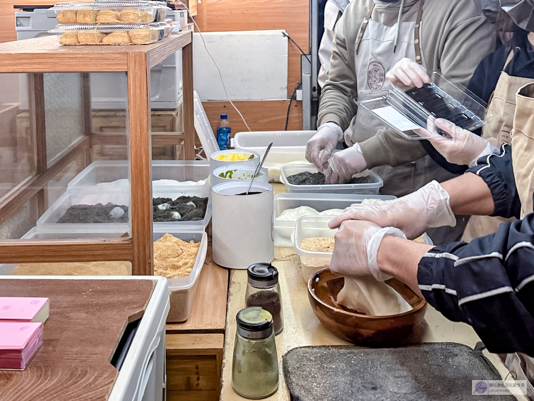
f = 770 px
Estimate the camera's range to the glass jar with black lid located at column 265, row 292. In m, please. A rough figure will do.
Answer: 1.3
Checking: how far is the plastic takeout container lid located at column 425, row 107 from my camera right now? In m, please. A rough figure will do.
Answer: 1.6
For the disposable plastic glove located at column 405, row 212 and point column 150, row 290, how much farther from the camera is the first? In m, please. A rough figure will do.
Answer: 0.4
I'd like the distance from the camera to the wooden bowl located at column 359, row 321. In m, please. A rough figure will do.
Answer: 1.2
